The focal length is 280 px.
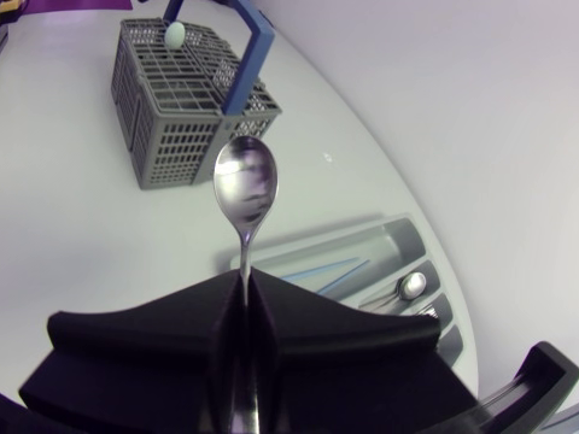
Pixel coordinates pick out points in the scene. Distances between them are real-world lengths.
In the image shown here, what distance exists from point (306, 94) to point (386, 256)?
0.43 meters

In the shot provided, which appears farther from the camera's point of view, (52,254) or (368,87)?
(368,87)

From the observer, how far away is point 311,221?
0.41 m

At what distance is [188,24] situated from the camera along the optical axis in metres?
0.32

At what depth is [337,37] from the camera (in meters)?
0.73

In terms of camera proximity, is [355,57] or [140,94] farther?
[355,57]

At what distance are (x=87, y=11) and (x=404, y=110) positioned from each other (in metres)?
0.88

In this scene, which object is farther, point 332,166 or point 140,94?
point 332,166

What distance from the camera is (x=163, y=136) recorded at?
23.0cm

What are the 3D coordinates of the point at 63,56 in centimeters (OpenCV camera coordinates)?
(-39.5, -29.2, 30.1)

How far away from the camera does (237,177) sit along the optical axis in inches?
4.43

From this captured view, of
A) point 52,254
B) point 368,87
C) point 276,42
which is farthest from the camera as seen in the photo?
point 276,42

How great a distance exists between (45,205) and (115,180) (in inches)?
3.56

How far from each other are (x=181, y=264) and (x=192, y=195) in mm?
92

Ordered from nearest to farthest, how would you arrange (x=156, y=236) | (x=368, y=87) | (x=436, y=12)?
(x=156, y=236) → (x=436, y=12) → (x=368, y=87)

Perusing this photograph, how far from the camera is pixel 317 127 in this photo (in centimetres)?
57.4

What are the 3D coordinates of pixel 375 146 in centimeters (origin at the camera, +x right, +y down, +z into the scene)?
(23.3, -18.3, 69.0)

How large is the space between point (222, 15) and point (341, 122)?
1.884 feet

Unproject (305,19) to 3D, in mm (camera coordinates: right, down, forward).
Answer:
(84, -689, 787)

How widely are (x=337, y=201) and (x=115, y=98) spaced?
39.3 cm

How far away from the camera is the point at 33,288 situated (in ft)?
0.53

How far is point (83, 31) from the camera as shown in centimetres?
35.6

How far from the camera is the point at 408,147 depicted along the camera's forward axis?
2.178 ft
